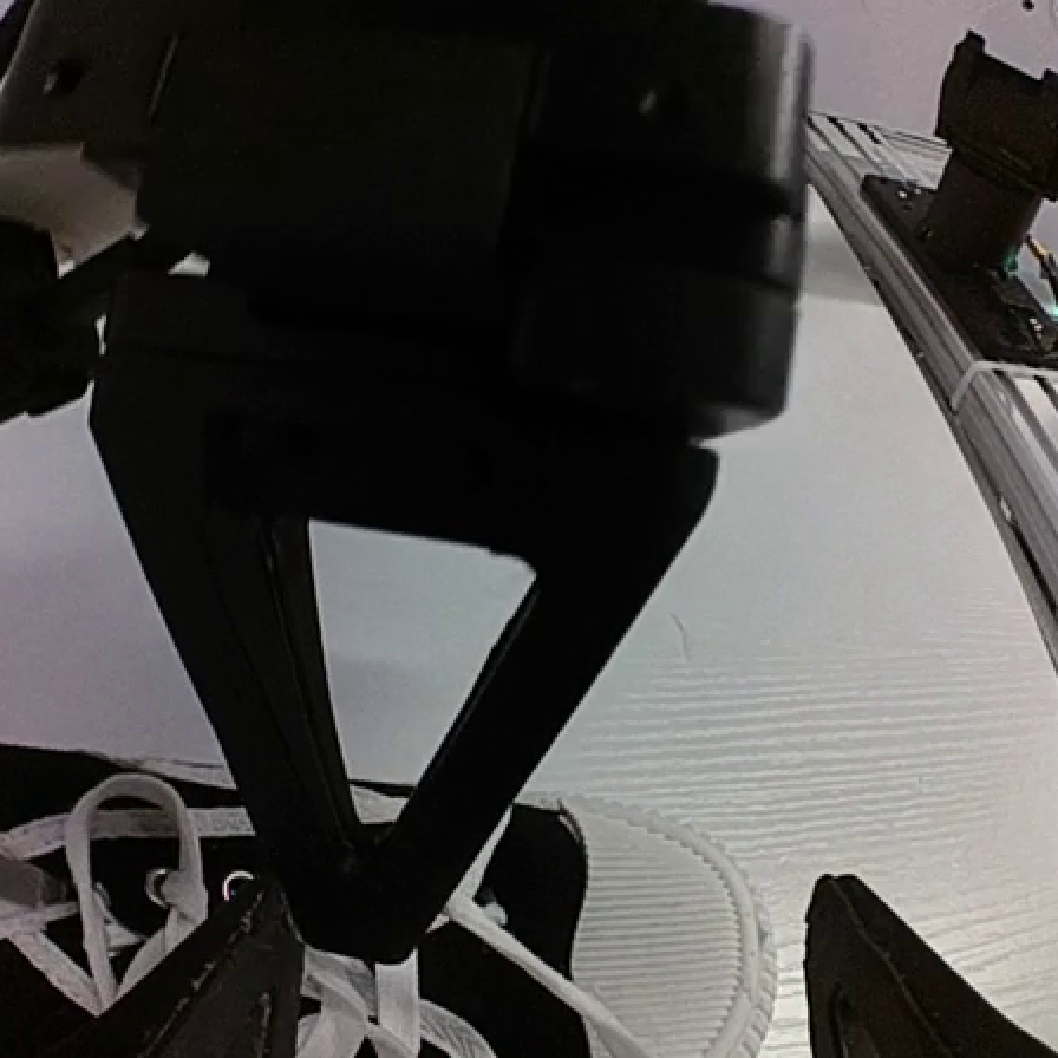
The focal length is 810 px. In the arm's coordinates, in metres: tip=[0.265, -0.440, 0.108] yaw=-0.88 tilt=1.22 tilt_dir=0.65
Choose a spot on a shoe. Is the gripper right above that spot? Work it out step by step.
Shoe: pixel (10, 884)
Spot straight below the gripper: (519, 1000)
Error right in the image ≈ -0.112 m
Error up in the image ≈ 0.007 m
Image right, in the arm's axes = (cos(yaw), sin(yaw)) = (cos(-0.88), sin(-0.88)) = (0.637, -0.771)
Image up, in the arm's axes = (-sin(yaw), cos(yaw)) = (0.771, 0.637)
Move = error right × image right + error up × image up = -0.112 × (0.637, -0.771) + 0.007 × (0.771, 0.637) = (-0.066, 0.091) m
Goal = tip + move = (0.265, -0.440) + (-0.066, 0.091) = (0.199, -0.349) m
Length of the move = √((-0.066)² + 0.091²) = 0.112 m
Lined up (within 0.02 m)? 0.112 ≥ 0.02, so no
